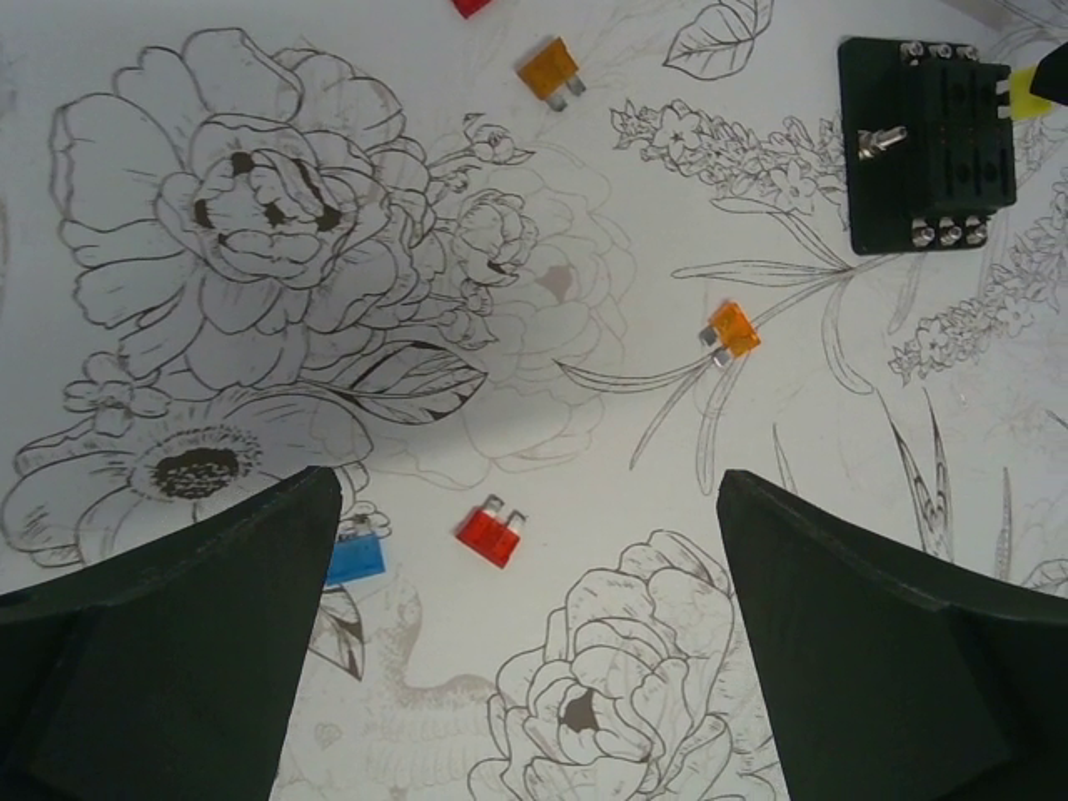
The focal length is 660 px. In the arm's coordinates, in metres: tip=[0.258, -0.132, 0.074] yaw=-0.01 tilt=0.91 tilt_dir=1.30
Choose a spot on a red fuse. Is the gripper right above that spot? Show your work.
Red fuse: at (491, 538)
Spot straight below the gripper: (450, 454)
Error right in the image: about 0.013 m
Error up in the image: about -0.029 m
Image right, in the arm's axes = (cos(yaw), sin(yaw)) = (cos(-0.01), sin(-0.01)) = (1.000, -0.010)
Image up, in the arm's axes = (-sin(yaw), cos(yaw)) = (0.010, 1.000)
Move = error right * image right + error up * image up = 0.013 * (1.000, -0.010) + (-0.029) * (0.010, 1.000) = (0.013, -0.029) m
Target = tip + move = (0.258, -0.132) + (0.013, -0.029) = (0.271, -0.161) m
Distance to move = sqrt(0.013^2 + (-0.029)^2) = 0.032 m
Lined up (within 0.02 m)? 0.032 >= 0.02, so no
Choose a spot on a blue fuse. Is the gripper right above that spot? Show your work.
Blue fuse: at (357, 554)
Spot straight below the gripper: (450, 454)
Error right in the image: about -0.031 m
Error up in the image: about -0.031 m
Image right, in the arm's axes = (cos(yaw), sin(yaw)) = (cos(-0.01), sin(-0.01)) = (1.000, -0.010)
Image up, in the arm's axes = (-sin(yaw), cos(yaw)) = (0.010, 1.000)
Move = error right * image right + error up * image up = -0.031 * (1.000, -0.010) + (-0.031) * (0.010, 1.000) = (-0.031, -0.031) m
Target = tip + move = (0.258, -0.132) + (-0.031, -0.031) = (0.227, -0.163) m
Distance to move = sqrt((-0.031)^2 + (-0.031)^2) = 0.044 m
Lined up (within 0.02 m)? 0.044 >= 0.02, so no
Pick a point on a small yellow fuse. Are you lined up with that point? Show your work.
Small yellow fuse: at (551, 70)
Spot straight below the gripper: (450, 454)
Error right in the image: about 0.034 m
Error up in the image: about 0.130 m
Image right, in the arm's axes = (cos(yaw), sin(yaw)) = (cos(-0.01), sin(-0.01)) = (1.000, -0.010)
Image up, in the arm's axes = (-sin(yaw), cos(yaw)) = (0.010, 1.000)
Move = error right * image right + error up * image up = 0.034 * (1.000, -0.010) + 0.130 * (0.010, 1.000) = (0.035, 0.130) m
Target = tip + move = (0.258, -0.132) + (0.035, 0.130) = (0.293, -0.002) m
Distance to move = sqrt(0.035^2 + 0.130^2) = 0.135 m
Lined up (within 0.02 m)? 0.135 >= 0.02, so no
